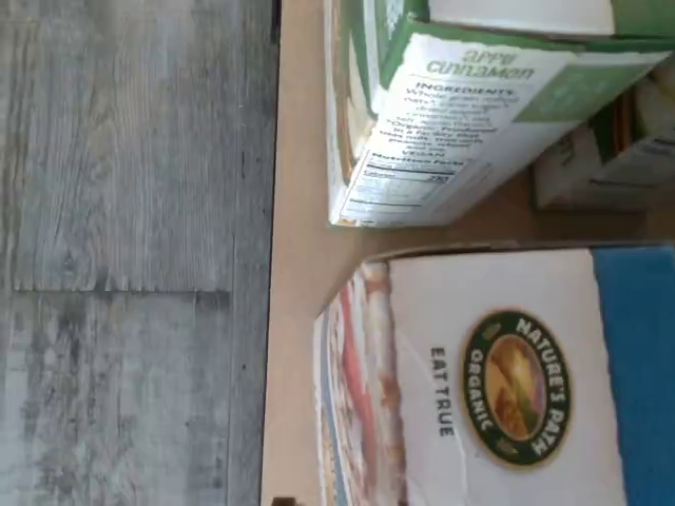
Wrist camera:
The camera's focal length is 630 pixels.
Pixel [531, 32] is 0.204 meters above the shelf.
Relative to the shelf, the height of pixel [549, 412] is 0.206 meters.
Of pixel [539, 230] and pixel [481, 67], pixel [539, 230] is lower.
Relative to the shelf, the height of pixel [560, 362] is 0.206 meters.
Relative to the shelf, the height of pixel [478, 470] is 0.207 meters.
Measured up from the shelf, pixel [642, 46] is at 0.201 meters.
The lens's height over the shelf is 0.328 meters.
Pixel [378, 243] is 0.000 meters above the shelf.
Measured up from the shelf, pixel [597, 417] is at 0.206 meters.
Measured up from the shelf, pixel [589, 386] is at 0.206 meters.
